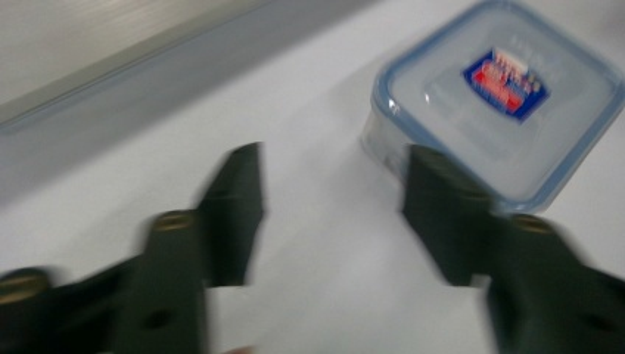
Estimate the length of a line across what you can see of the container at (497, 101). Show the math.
Physical size ≈ 9.1 cm
Edge pixels: (406, 53), (574, 167)
Size in the image = √((574 - 406)² + (167 - 53)²) = 203 px
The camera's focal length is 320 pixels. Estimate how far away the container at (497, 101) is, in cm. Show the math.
Distance = focal length · physical size / size in the image = 320 · 9.1 / 203 = 14.3 cm
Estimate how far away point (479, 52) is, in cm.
16.1
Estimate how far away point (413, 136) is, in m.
0.138
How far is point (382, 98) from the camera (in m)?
0.143
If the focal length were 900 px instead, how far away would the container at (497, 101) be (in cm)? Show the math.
Distance = focal length · physical size / size in the image = 900 · 9.1 / 203 = 40.3 cm
